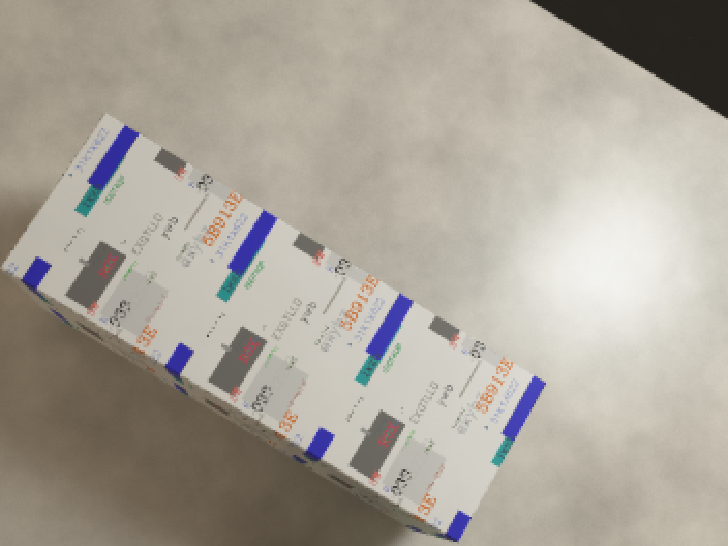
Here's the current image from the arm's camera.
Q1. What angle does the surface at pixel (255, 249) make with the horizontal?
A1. 0°

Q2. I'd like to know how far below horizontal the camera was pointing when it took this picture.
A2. 76°

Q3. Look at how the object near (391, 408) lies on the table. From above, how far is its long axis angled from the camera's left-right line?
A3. 30°

